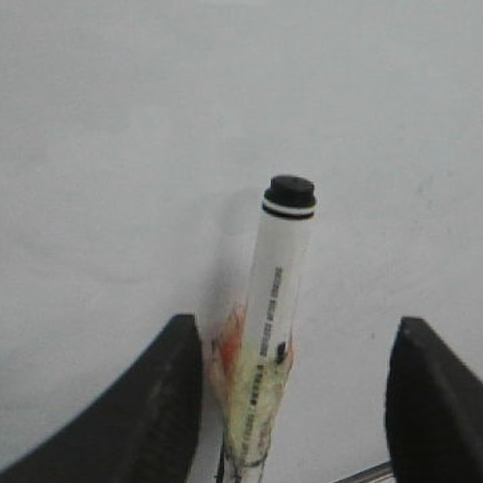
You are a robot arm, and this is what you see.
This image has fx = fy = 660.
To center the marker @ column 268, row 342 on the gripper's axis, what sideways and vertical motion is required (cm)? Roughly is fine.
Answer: 1 cm to the left / 4 cm down.
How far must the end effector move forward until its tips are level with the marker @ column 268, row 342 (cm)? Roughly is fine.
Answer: Approximately 7 cm.
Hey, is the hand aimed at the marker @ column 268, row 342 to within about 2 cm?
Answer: no
